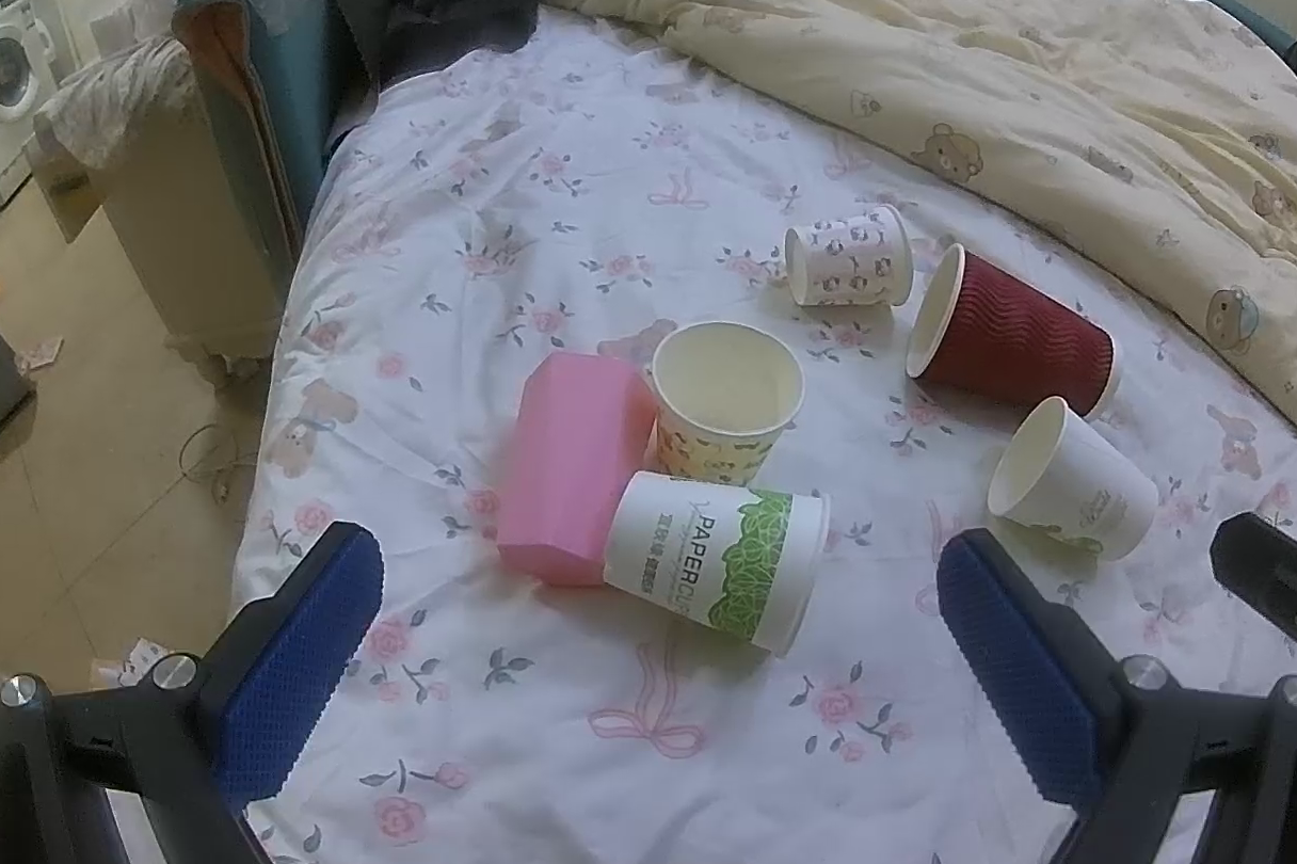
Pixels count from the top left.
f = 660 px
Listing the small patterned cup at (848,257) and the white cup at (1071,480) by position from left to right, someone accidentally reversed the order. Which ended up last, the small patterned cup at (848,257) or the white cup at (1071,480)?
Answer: The small patterned cup
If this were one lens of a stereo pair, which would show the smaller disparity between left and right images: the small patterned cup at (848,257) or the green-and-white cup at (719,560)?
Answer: The small patterned cup
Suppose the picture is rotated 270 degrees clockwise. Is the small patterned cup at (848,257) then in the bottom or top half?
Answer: Top
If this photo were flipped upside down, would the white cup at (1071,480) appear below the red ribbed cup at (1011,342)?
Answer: No
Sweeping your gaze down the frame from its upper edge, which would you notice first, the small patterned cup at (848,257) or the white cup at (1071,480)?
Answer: The small patterned cup
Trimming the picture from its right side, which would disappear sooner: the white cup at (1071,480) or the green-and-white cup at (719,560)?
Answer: The white cup
